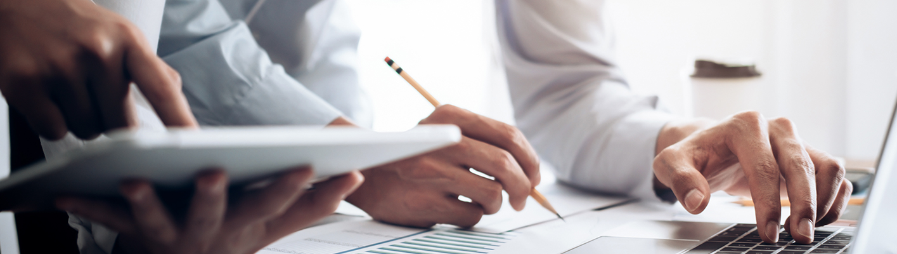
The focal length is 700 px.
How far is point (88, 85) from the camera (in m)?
0.357
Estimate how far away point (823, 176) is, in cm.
43.6
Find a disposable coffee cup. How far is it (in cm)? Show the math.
Location: (724, 88)
Edges: (688, 89), (762, 87)
Span in pixels = sqrt((762 - 688)^2 + (89 - 87)^2) = 74 px
Actual span: about 9.3 cm
Depth = focal length * actual span / span in pixels = 700 * 9.3 / 74 = 88.0 cm
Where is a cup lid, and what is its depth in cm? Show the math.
Location: (723, 69)
Edges: (694, 68), (760, 73)
Span in pixels = sqrt((760 - 694)^2 + (73 - 68)^2) = 66 px
Actual span: about 8.3 cm
Depth = focal length * actual span / span in pixels = 700 * 8.3 / 66 = 88.0 cm
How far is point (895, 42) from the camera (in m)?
1.235
